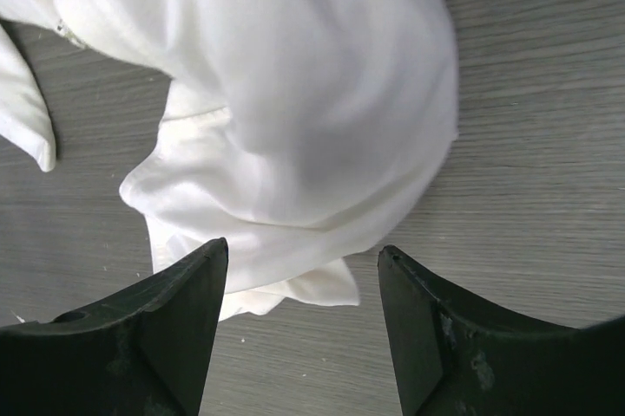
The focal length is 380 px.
would 3.7cm of forward travel leave the gripper short of the clothing at (x=307, y=132)
Reply YES or NO. Answer: NO
